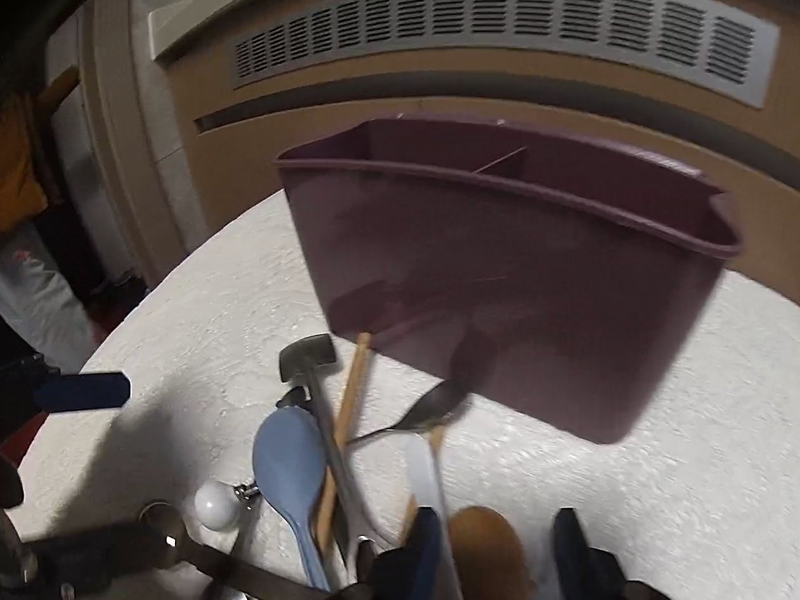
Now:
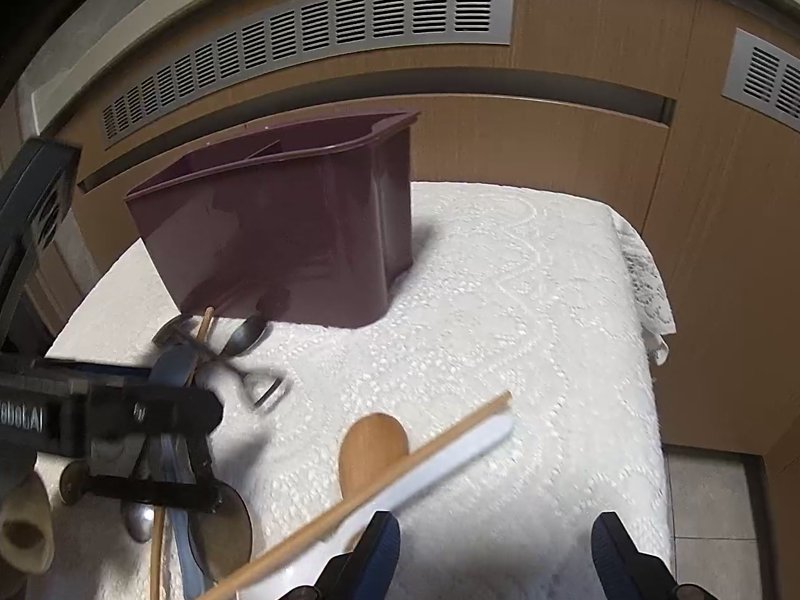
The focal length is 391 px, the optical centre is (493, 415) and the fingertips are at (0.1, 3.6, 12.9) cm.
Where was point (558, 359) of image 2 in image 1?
[791, 528]
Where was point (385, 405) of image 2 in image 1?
[640, 568]
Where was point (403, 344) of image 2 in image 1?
[656, 484]
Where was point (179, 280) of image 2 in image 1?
[331, 282]
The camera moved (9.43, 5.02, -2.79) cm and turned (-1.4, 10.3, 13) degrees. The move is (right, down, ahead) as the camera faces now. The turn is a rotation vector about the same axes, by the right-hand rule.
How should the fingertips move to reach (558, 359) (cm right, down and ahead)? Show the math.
Same point in image 1: (791, 528)
Lens distortion: too large to triangulate
Depth ≈ 19.9 cm
Right of the camera = (x - centre x) × depth / focal length = (558 - 493) × 19.9 / 391 = 3.3 cm
Down from the camera = (y - centre y) × depth / focal length = (359 - 415) × 19.9 / 391 = -2.9 cm
From the fingertips = (right, down, depth) - fingertips = (3.3, -2.9, 19.9) - (0.1, 3.6, 12.9) = (3.2, -6.5, 7.0) cm
Between the fingers? no
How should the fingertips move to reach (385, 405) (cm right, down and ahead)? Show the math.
Same point in image 1: (640, 568)
Lens distortion: too large to triangulate
Depth ≈ 17.7 cm
Right of the camera = (x - centre x) × depth / focal length = (385 - 493) × 17.7 / 391 = -4.9 cm
Down from the camera = (y - centre y) × depth / focal length = (405 - 415) × 17.7 / 391 = -0.5 cm
From the fingertips = (right, down, depth) - fingertips = (-4.9, -0.5, 17.7) - (0.1, 3.6, 12.9) = (-5.0, -4.1, 4.8) cm
Between the fingers? no
